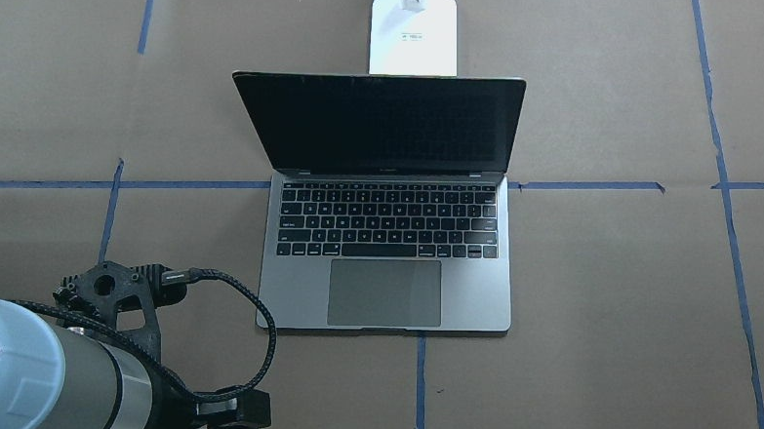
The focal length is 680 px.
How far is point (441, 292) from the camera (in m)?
0.84
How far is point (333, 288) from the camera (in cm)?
83.9
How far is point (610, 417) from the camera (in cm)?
79.3
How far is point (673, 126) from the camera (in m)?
0.93
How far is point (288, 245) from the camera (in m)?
0.86
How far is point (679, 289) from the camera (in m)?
0.85
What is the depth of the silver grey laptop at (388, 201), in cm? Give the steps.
Real size ≈ 31.3 cm
Edges: (268, 201), (509, 201)
Size in pixels = 509 - 268 = 241 px
Depth = focal length · real size / size in pixels = 680 · 31.3 / 241 = 88.3 cm
